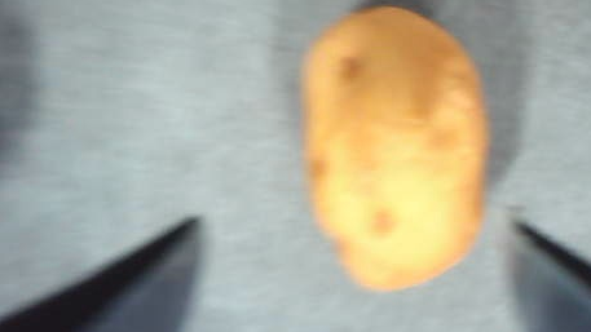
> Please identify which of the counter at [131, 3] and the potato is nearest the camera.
the potato
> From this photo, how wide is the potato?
~6.0 centimeters
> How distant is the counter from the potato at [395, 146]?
~13.7 centimeters
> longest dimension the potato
~9.3 centimeters
